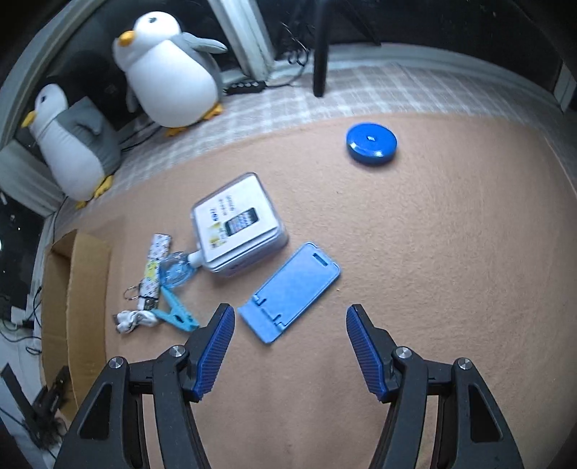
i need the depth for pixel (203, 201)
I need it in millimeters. The depth is 186 mm.
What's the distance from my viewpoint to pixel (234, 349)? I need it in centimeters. It's 16.3 cm away.
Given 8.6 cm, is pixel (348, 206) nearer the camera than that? no
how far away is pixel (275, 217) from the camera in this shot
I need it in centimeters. That's 16.4 cm.
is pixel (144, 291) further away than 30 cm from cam no
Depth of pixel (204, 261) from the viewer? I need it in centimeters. 16.7 cm or so.
